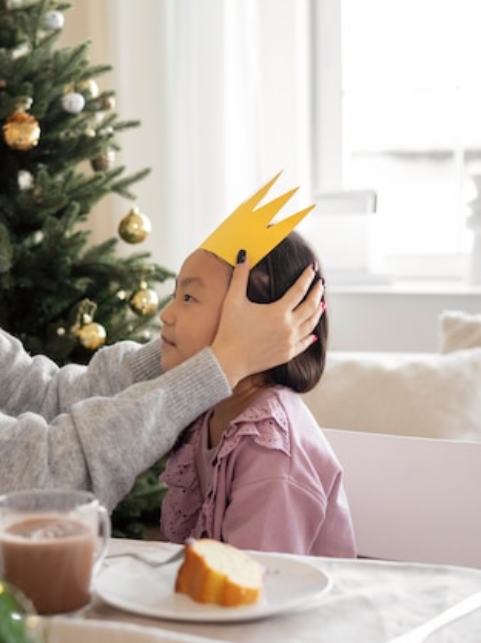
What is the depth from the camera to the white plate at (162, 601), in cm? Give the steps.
Edge pixels: (93, 592), (332, 582)
Actual size across the view ≈ 20.8 cm
Size in the image = √((332 − 93)² + (592 − 582)²) = 239 px
Focal length ≈ 1150 px
Distance from the camera = focal length × actual size ÷ size in the image = 1150 × 20.8 ÷ 239 = 100.1 cm
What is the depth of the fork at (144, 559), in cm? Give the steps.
Edge pixels: (105, 559), (184, 553)
Actual size across the view ≈ 7.5 cm
Size in the image = √((184 − 105)² + (559 − 553)²) = 79 px
Distance from the camera = focal length × actual size ÷ size in the image = 1150 × 7.5 ÷ 79 = 109.2 cm
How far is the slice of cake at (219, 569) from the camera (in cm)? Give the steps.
Edge pixels: (176, 574), (264, 574)
Actual size across the view ≈ 7.4 cm
Size in the image = 264 − 176 = 88 px
Distance from the camera = focal length × actual size ÷ size in the image = 1150 × 7.4 ÷ 88 = 96.7 cm
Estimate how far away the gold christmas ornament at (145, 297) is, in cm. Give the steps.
Edge pixels: (153, 289), (136, 314)
Actual size across the view ≈ 7.2 cm
Size in the image = √((153 − 136)² + (314 − 289)²) = 30 px
Distance from the camera = focal length × actual size ÷ size in the image = 1150 × 7.2 ÷ 30 = 276.0 cm
